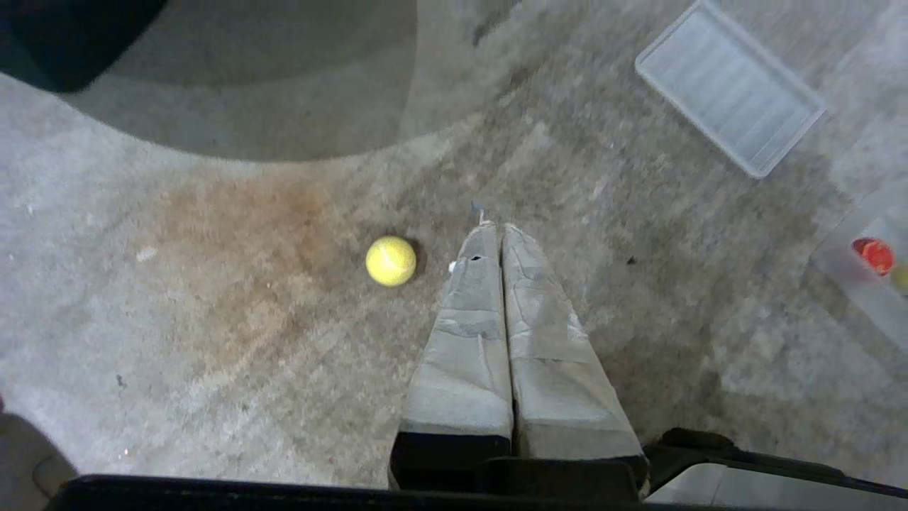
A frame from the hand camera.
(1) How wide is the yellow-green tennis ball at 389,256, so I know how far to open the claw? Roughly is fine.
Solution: 66 millimeters
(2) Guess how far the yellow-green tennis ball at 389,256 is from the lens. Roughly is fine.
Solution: 595 millimeters
